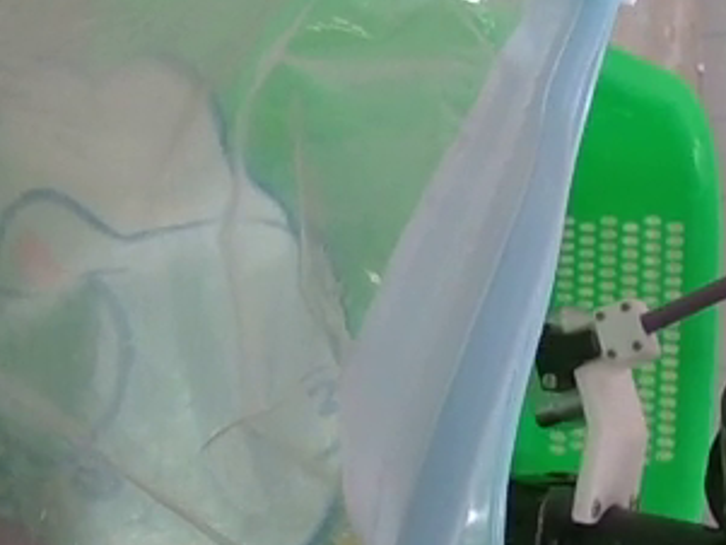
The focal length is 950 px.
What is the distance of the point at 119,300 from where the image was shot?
1.127 feet

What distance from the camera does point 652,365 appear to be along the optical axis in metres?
0.497

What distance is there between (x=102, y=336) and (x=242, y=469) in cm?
7.5

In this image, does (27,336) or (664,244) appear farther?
(664,244)

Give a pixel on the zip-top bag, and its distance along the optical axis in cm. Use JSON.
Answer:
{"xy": [112, 326], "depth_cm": 34.2}

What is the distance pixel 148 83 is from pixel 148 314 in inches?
3.45

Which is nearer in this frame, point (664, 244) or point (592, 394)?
point (592, 394)

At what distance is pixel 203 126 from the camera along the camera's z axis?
373 mm

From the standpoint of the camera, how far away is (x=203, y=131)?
1.224 ft

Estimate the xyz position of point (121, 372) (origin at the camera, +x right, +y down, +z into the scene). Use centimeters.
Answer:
(-8.7, 3.6, 34.3)

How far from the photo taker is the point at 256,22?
1.263 feet

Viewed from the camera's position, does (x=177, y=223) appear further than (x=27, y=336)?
Yes

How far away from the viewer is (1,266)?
324 millimetres

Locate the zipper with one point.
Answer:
(527, 230)

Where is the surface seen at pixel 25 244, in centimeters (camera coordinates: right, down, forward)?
(-11.6, -0.9, 32.9)

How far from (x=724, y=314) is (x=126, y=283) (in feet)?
1.905

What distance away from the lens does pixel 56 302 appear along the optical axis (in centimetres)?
33.2

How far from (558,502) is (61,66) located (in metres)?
0.231

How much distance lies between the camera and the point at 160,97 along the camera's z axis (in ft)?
1.196
